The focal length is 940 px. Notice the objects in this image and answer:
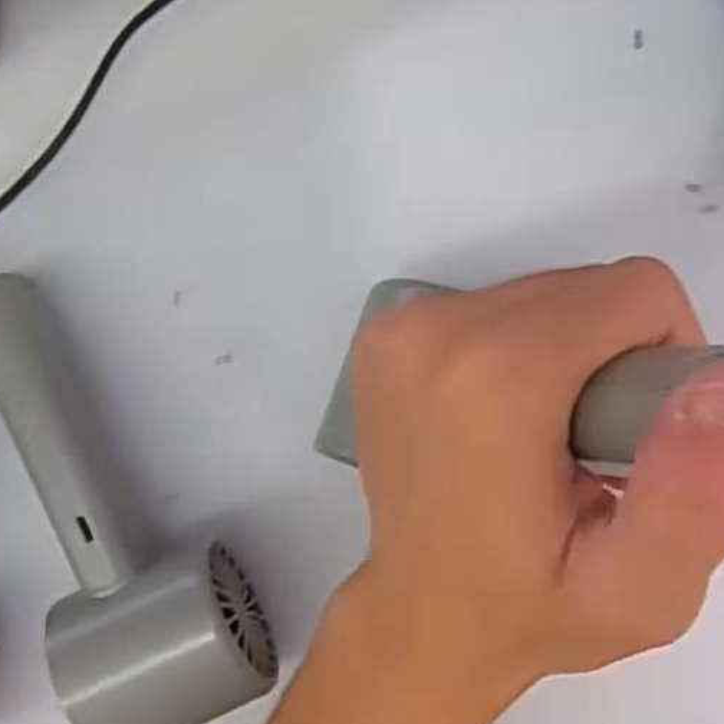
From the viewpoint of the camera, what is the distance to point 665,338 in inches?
7.78

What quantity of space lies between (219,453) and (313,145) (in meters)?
0.110

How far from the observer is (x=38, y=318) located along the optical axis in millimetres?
317

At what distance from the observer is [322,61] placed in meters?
0.321

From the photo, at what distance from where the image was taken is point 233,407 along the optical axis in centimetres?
33.1

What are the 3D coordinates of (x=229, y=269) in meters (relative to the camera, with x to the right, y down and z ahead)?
(-0.046, -0.031, 0.334)

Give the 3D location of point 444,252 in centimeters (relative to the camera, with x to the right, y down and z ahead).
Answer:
(2.8, -3.6, 32.2)

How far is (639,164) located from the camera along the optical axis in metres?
0.316

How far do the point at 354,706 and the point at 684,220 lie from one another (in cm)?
19.0

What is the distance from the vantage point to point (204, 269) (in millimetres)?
333

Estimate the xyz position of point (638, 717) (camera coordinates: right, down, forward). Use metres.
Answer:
(0.098, 0.126, 0.322)

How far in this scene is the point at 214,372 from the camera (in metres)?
0.331

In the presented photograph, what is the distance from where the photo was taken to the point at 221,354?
1.089ft

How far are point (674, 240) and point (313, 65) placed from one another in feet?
0.435

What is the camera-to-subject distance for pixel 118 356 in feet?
1.066
